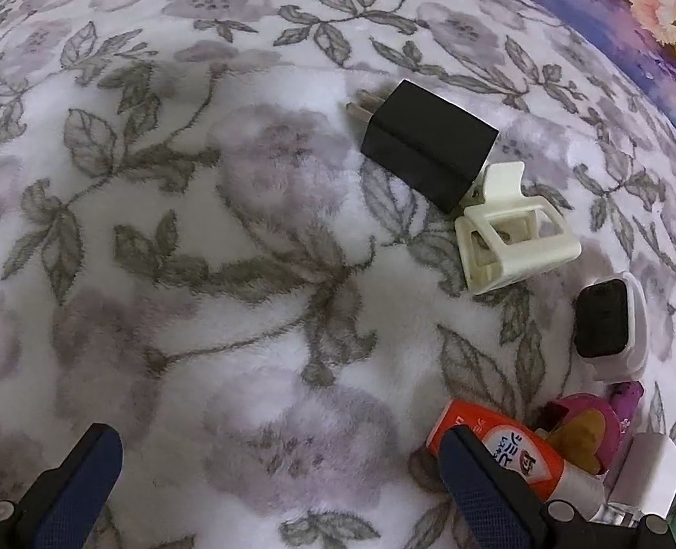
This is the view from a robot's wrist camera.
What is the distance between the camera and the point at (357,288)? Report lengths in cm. Approx. 15.8 cm.
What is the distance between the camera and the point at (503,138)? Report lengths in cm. Approx. 20.3 cm.
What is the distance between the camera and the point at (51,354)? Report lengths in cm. Approx. 12.5 cm.
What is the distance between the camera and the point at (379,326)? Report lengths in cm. Approx. 15.5 cm.
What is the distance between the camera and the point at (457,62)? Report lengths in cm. Approx. 22.3 cm.
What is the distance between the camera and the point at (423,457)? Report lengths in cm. Approx. 14.1 cm.
